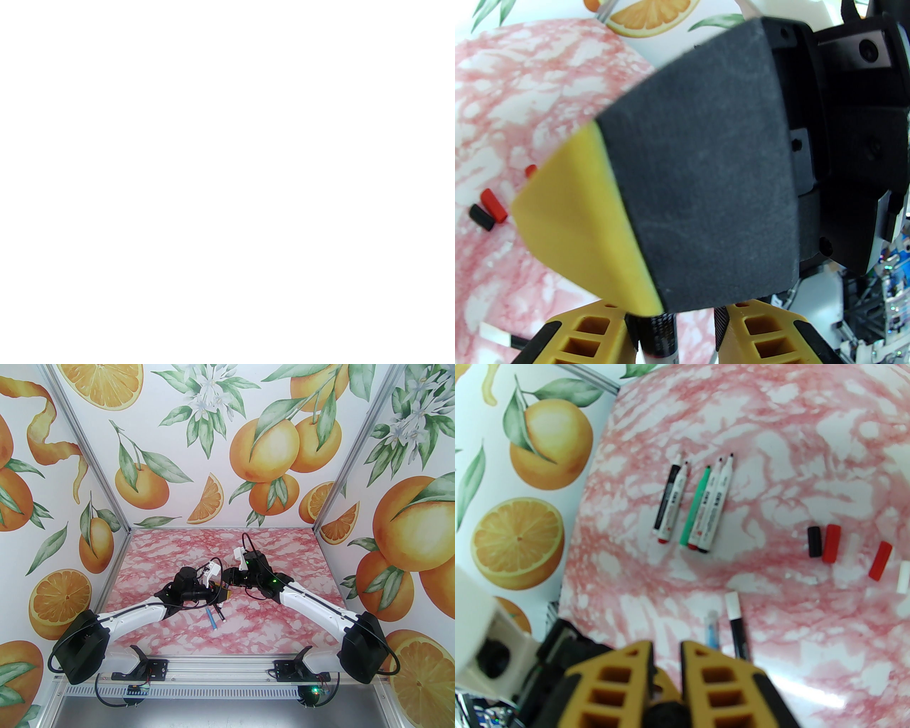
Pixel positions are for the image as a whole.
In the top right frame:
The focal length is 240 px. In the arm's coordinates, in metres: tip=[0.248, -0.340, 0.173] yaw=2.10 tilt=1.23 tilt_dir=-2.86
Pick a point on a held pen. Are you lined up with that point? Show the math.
Held pen: pixel (660, 341)
Where the gripper would land, going straight down: (663, 293)
Offset right in the picture ~ -0.003 m
Offset up in the picture ~ -0.021 m
Picture right, in the arm's axes = (cos(yaw), sin(yaw)) = (cos(2.10), sin(2.10)) = (-0.505, 0.863)
Picture up, in the arm's axes = (-sin(yaw), cos(yaw)) = (-0.863, -0.505)
Move = offset right * picture right + offset up * picture up = -0.003 * (-0.505, 0.863) + (-0.021) * (-0.863, -0.505) = (0.020, 0.008) m
New position = tip + move = (0.248, -0.340) + (0.020, 0.008) = (0.268, -0.332) m
Distance to move = sqrt(0.020**2 + 0.008**2) = 0.022 m
Lined up (within 0.02 m)? 0.022 >= 0.02, so no
